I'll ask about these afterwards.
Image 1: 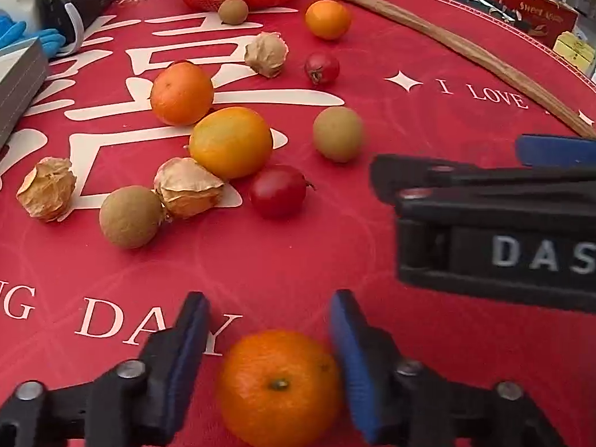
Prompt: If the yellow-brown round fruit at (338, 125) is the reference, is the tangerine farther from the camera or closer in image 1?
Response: closer

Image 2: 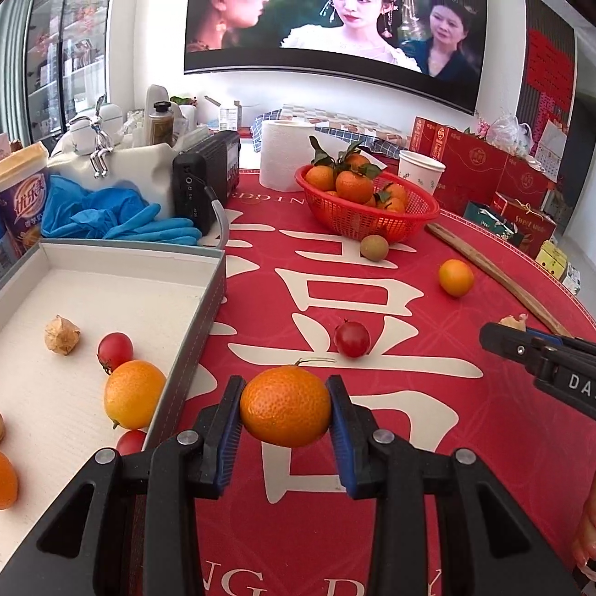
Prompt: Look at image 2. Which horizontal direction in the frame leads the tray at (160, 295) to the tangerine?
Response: right

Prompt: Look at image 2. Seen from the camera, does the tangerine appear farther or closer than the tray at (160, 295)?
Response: closer

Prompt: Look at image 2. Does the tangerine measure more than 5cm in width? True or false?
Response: false

